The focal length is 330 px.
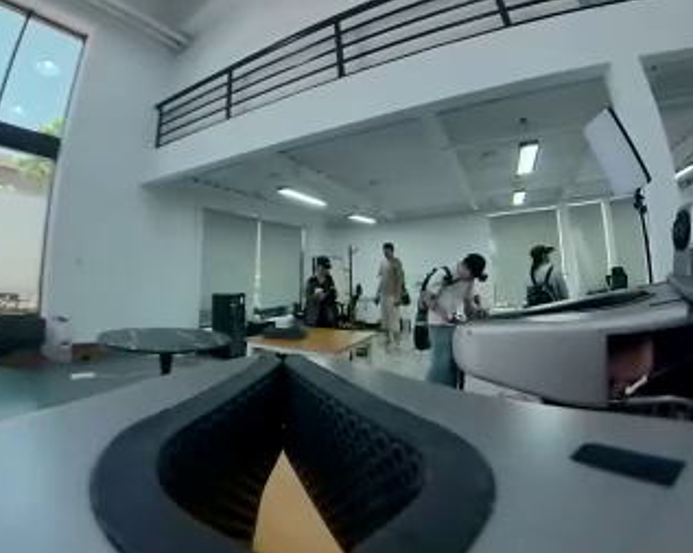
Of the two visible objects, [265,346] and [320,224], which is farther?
[320,224]

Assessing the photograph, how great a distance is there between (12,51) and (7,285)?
2.736m

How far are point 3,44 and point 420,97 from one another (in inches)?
177.51

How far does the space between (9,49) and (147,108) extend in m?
1.948

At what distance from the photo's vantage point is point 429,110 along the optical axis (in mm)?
2222

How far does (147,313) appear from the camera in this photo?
3.854 meters

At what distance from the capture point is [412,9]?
2.231 m

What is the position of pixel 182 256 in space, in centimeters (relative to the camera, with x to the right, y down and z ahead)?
(-229.6, -21.5, 432.3)

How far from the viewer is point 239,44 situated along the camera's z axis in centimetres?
309.6

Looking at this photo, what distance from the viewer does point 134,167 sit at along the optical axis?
3.521 metres

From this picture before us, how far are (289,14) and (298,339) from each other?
11.091 ft

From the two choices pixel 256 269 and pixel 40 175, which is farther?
pixel 256 269

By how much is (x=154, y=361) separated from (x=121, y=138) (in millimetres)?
2807

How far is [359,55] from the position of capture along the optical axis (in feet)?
7.955

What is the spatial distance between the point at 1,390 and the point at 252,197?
4.662 m

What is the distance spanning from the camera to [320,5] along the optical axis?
8.573ft

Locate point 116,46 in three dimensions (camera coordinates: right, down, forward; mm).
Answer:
(-2964, -2956, 2983)

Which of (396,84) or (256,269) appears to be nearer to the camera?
(396,84)

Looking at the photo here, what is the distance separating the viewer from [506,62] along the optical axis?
72.50 inches

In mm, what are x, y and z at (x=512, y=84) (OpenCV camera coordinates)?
(1132, -1173, 1865)

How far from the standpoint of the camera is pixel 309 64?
268.8 centimetres
